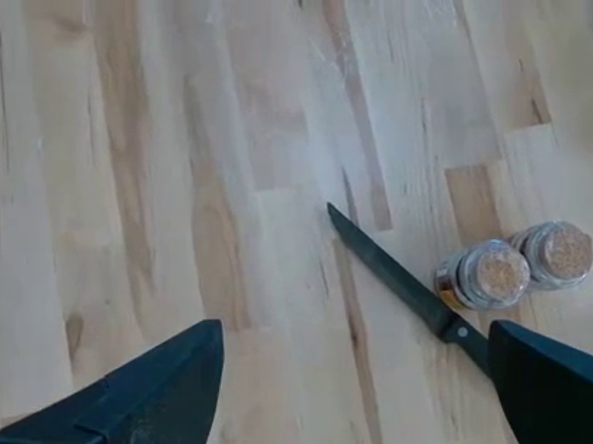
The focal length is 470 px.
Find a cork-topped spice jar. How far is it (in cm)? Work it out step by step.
Position in the image: (555, 244)
Edge pixels: (542, 223), (572, 285)
Span in pixels = √((572 - 542)² + (285 - 223)²) = 69 px
Real span ≈ 3.8 cm
Distance from the camera = focal length × real span / span in pixels = 470 × 3.8 / 69 = 25.9 cm
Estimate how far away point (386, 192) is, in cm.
31.5
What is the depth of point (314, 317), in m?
0.302
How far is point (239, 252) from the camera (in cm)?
30.4
